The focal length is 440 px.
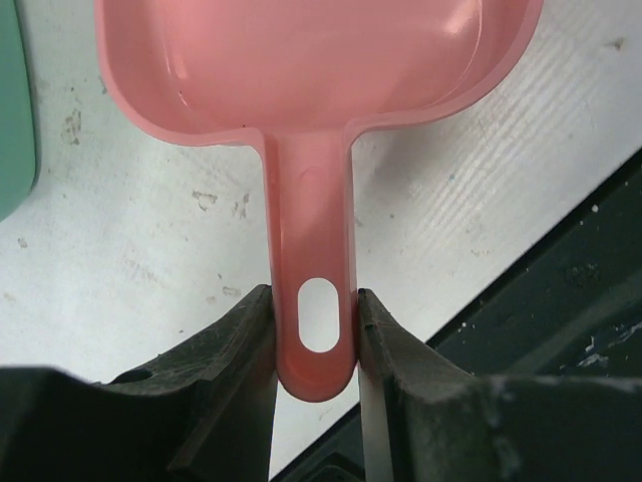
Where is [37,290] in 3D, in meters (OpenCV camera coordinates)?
(-0.197, 0.035, 0.304)

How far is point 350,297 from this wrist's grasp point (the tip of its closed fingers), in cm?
2.6

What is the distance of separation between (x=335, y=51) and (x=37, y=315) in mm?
297

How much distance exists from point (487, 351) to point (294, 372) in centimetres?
15.2

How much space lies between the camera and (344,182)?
0.394 ft

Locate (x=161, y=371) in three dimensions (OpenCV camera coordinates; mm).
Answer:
(-28, 23, 77)

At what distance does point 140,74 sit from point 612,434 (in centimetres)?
15.5

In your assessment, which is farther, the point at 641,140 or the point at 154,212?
the point at 154,212

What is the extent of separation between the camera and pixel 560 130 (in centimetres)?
17.7

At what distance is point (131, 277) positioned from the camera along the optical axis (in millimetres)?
276

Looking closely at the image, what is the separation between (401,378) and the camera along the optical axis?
7.1cm

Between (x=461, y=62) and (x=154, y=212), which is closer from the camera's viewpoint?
(x=461, y=62)

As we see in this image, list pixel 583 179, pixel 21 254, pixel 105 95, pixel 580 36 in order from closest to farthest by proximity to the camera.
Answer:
pixel 580 36, pixel 583 179, pixel 105 95, pixel 21 254

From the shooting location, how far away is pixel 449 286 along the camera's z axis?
0.225m

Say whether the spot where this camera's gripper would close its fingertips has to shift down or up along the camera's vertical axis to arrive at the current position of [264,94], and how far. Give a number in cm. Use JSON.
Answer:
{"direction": "up", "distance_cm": 7.1}

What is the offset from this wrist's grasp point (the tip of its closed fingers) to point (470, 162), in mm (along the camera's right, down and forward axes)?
(68, -54, 43)

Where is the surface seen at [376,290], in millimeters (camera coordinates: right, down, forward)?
(31, 27, 237)

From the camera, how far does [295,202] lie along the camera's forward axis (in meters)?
0.124

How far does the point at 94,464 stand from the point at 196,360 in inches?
1.71

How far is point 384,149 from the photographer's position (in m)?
0.199

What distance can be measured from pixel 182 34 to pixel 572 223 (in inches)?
7.14

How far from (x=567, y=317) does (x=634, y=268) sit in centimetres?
3.9

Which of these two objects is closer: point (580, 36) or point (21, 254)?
point (580, 36)

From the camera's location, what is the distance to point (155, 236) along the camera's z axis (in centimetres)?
25.6

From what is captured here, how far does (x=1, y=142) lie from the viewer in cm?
21.4

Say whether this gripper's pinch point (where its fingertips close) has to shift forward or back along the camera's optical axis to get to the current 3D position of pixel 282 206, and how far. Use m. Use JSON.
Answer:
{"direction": "back", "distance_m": 0.025}

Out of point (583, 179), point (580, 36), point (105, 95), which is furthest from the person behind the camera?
point (105, 95)
